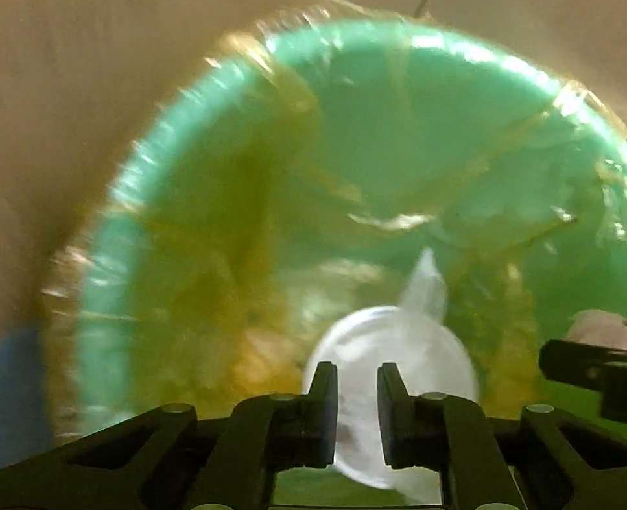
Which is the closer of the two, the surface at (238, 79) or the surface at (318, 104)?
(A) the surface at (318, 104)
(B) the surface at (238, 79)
B
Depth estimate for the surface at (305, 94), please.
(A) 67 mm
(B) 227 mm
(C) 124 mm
B
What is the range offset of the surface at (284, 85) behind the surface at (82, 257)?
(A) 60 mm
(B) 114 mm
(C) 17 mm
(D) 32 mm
A
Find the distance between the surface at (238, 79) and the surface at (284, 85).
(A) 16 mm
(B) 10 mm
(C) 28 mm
C
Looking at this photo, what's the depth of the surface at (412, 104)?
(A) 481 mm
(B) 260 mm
B
